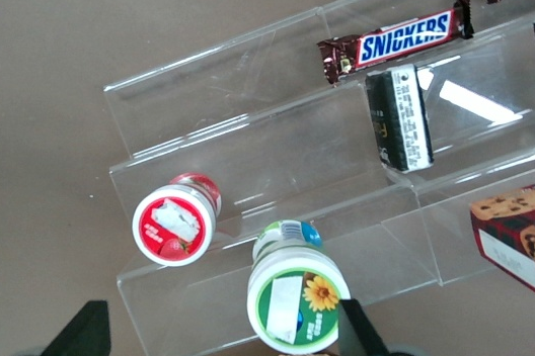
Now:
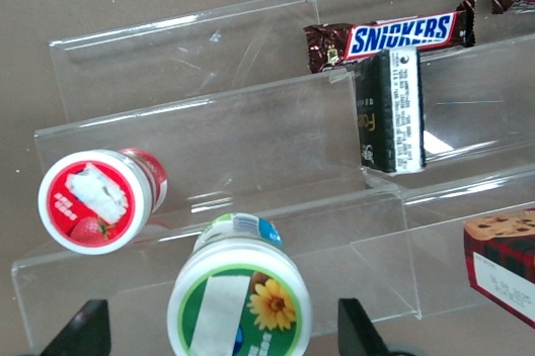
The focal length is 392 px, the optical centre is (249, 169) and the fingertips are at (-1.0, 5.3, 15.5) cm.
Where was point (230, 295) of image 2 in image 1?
[289, 290]
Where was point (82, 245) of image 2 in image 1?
[170, 260]
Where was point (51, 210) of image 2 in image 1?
[143, 237]
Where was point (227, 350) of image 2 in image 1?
[292, 328]
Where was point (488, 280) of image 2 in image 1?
[492, 251]
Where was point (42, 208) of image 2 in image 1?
[136, 237]
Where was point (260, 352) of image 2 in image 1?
[316, 326]
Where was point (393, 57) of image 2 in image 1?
[395, 76]
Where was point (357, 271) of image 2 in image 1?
[385, 254]
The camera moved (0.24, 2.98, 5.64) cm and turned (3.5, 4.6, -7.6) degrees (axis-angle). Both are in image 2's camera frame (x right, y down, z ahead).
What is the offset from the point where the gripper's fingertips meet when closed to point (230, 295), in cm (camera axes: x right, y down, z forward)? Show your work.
In image 1: (289, 290)
Lens distortion: small
Without the rotation = (289, 290) rotated by (-3.5, -4.6, 7.6) degrees = (240, 318)
Disparity in y = 318 - 295 = 23 px
Pixels from centre = 318 - 169 = 149 px
Depth = (focal length × move down - pixels from centre × move ahead) / disparity = (392 × 2.98 - 149 × 5.64) / 23 = (1168.16 - 840.36) / 23 = 327.8 / 23 = 14.3 cm
Right of the camera = (x - centre x) × depth / focal length = (230 - 249) × 14.3 / 392 = -0.7 cm
Down from the camera = (y - centre y) × depth / focal length = (295 - 169) × 14.3 / 392 = 4.6 cm
From the fingertips = (right, down, depth) - fingertips = (-0.7, 4.6, 14.3) - (-1.0, 5.3, 15.5) = (0.3, -0.7, -1.2) cm
Is that point where the fingertips would close? yes
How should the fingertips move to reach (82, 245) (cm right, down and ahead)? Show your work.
In image 1: (170, 260)
Lens distortion: small
Without the rotation = (170, 260) rotated by (-3.5, -4.6, 7.6) degrees = (122, 274)
Disparity in x = 122 - 82 = 40 px
Pixels from centre = 122 - 249 = -127 px
Depth = (focal length × move right - pixels from centre × move ahead) / disparity = (392 × 0.24 - (-127) × 5.64) / 40 = (94.08 - (-716.28)) / 40 = 810.36 / 40 = 20.3 cm
Right of the camera = (x - centre x) × depth / focal length = (82 - 249) × 20.3 / 392 = -8.6 cm
Down from the camera = (y - centre y) × depth / focal length = (245 - 169) × 20.3 / 392 = 3.9 cm
From the fingertips = (right, down, depth) - fingertips = (-8.6, 3.9, 20.3) - (-1.0, 5.3, 15.5) = (-7.6, -1.4, 4.8) cm
Is that point where the fingertips would close? no
